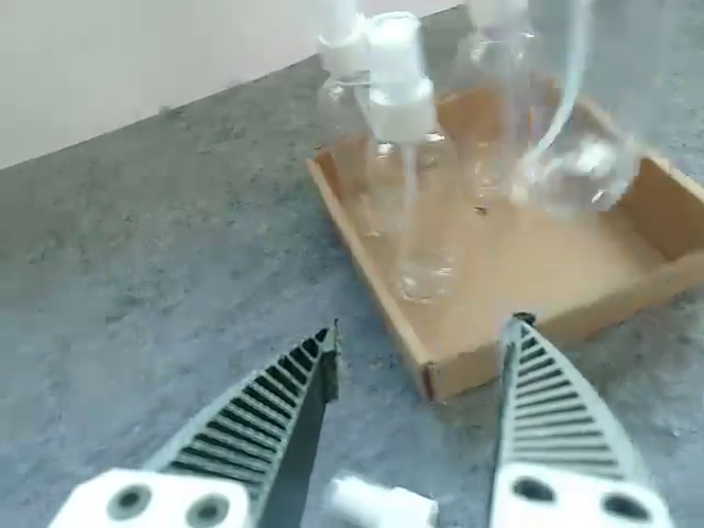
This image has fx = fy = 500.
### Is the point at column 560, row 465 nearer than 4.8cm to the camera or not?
nope

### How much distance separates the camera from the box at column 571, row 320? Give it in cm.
roughly 21.3cm

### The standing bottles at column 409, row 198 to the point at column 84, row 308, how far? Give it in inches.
roughly 8.7in

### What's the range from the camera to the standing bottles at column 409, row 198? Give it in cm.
roughly 21.9cm

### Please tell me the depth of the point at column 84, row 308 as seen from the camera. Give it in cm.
roughly 31.0cm

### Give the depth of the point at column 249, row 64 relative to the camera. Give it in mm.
roughly 431mm

